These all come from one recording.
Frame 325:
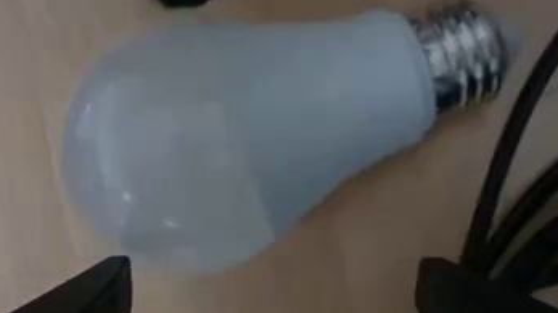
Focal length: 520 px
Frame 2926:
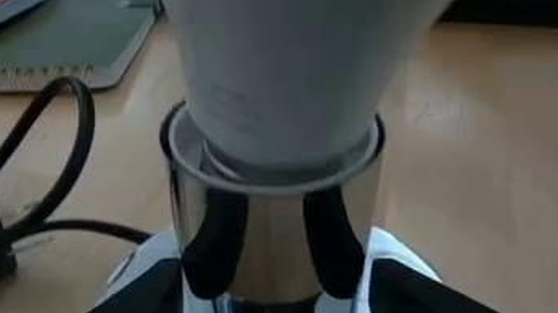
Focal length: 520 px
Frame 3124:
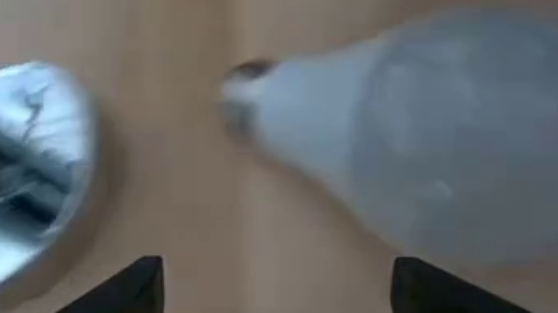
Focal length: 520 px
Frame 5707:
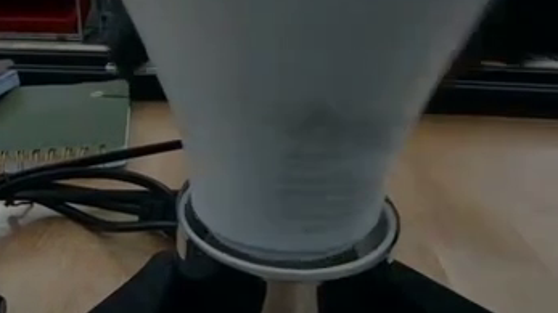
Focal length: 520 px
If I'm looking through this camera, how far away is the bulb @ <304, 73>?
around 0.059 metres
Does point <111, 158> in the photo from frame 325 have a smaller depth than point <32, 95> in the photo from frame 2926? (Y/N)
Y
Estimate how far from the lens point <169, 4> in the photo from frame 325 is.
around 0.128 metres
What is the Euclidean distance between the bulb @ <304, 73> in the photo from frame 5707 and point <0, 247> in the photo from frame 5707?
around 0.187 metres
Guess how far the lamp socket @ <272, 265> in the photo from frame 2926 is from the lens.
around 0.081 metres
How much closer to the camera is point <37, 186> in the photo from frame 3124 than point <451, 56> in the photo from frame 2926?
0.108 metres
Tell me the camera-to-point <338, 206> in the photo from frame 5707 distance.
around 0.074 metres
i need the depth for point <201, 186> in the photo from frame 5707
around 0.077 metres
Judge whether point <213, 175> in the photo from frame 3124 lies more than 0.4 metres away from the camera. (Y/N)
N
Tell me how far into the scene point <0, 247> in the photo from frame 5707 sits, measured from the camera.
around 0.199 metres
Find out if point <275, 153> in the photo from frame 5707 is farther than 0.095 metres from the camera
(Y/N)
N
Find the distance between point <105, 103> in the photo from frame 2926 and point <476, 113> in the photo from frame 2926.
around 0.178 metres
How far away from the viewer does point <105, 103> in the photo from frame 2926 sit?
around 0.261 metres
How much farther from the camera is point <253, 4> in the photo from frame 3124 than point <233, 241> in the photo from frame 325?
0.093 metres
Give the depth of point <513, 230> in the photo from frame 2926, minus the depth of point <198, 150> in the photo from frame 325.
0.053 metres
